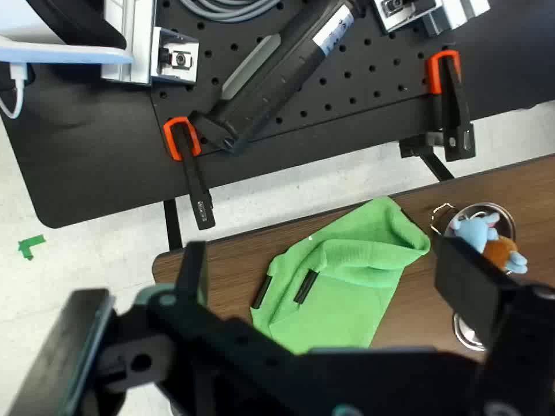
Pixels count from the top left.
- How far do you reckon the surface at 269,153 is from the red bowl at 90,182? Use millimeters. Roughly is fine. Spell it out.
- not in frame
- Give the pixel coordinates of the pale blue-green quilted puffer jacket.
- can't see any pale blue-green quilted puffer jacket
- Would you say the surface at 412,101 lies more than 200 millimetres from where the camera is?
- yes
